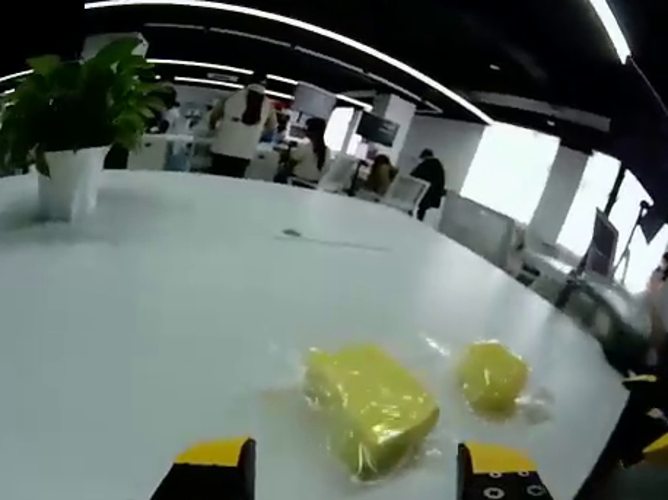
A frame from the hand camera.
Where along the depth axis is the spot at pixel (340, 72), counting from the camera (m)? -> 5.50
The spot at pixel (270, 433) from the spot at pixel (487, 95), distance (m)? -> 5.18
In three-dimensional space, how far apart are the round block at (493, 373) and the rectangular block at (371, 410) (m)? -> 0.15
Checking: how far is the spot at pixel (150, 155) from the spot at pixel (296, 171) (m)? -> 1.46
Which of the rectangular block at (371, 410) and the round block at (493, 373) is at the front, depth-wise? -> rectangular block
Report the depth value at the spot at pixel (474, 368). [m] -> 0.27
